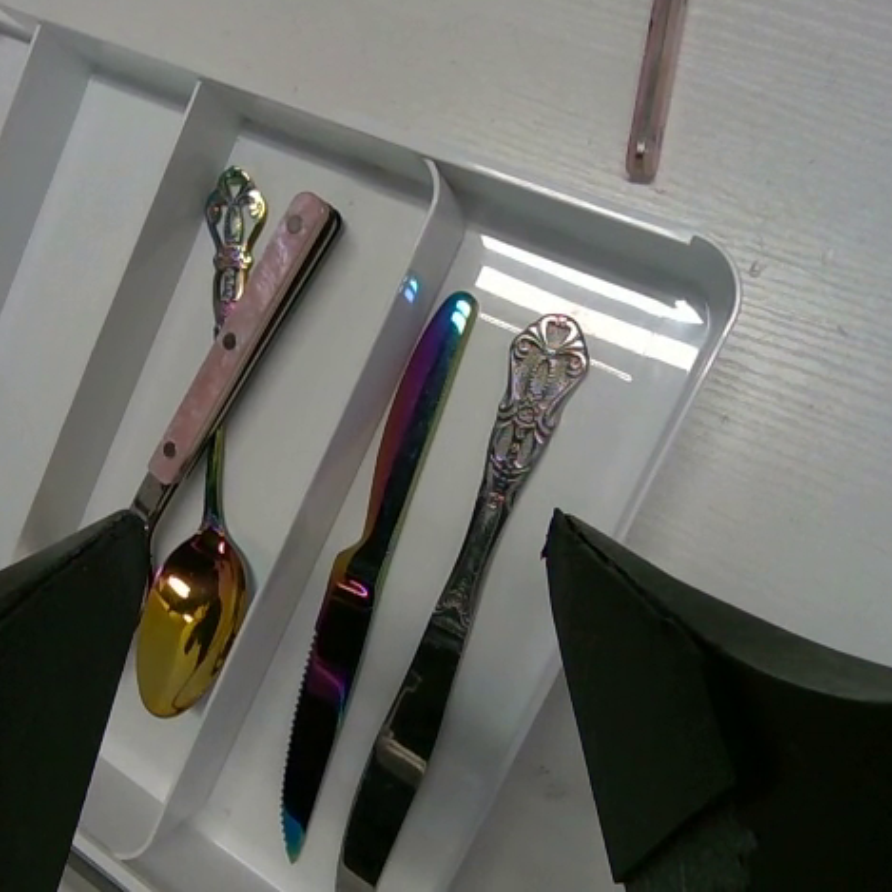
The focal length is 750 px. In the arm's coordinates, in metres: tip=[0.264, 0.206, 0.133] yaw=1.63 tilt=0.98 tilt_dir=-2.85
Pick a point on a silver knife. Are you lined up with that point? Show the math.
Silver knife: at (548, 358)
Spot straight below the gripper: (468, 514)
Gap right in the image: about 0.027 m
Gap up in the image: about 0.052 m
Image right, in the arm's axes = (cos(yaw), sin(yaw)) = (cos(1.63), sin(1.63)) = (-0.059, 0.998)
Image up, in the arm's axes = (-sin(yaw), cos(yaw)) = (-0.998, -0.059)
Move = gap right * image right + gap up * image up = 0.027 * (-0.059, 0.998) + 0.052 * (-0.998, -0.059) = (-0.053, 0.024) m
New position = tip + move = (0.264, 0.206) + (-0.053, 0.024) = (0.211, 0.230) m
Distance to move = sqrt((-0.053)^2 + 0.024^2) = 0.058 m
Lined up (within 0.02 m)? 0.058 >= 0.02, so no
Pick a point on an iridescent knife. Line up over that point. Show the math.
Iridescent knife: at (358, 573)
Spot straight below the gripper: (468, 514)
Gap right in the image: about -0.040 m
Gap up in the image: about -0.022 m
Image right, in the arm's axes = (cos(yaw), sin(yaw)) = (cos(1.63), sin(1.63)) = (-0.059, 0.998)
Image up, in the arm's axes = (-sin(yaw), cos(yaw)) = (-0.998, -0.059)
Move = gap right * image right + gap up * image up = -0.040 * (-0.059, 0.998) + (-0.022) * (-0.998, -0.059) = (0.024, -0.039) m
New position = tip + move = (0.264, 0.206) + (0.024, -0.039) = (0.288, 0.167) m
Distance to move = sqrt(0.024^2 + (-0.039)^2) = 0.046 m
Lined up already (within 0.02 m)? 0.046 >= 0.02, so no
